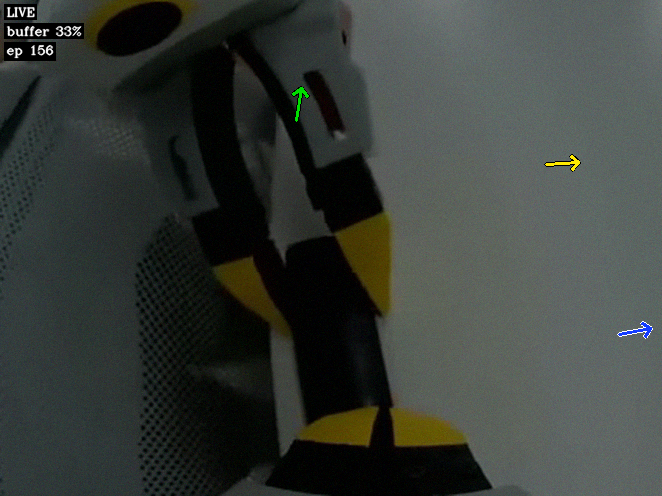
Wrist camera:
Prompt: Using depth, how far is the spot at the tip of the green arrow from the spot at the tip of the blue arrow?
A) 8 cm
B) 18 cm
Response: B)

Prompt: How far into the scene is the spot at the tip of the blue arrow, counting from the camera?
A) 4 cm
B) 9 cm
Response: B)

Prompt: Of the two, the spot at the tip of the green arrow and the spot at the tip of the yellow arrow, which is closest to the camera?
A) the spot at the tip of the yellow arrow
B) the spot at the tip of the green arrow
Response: B)

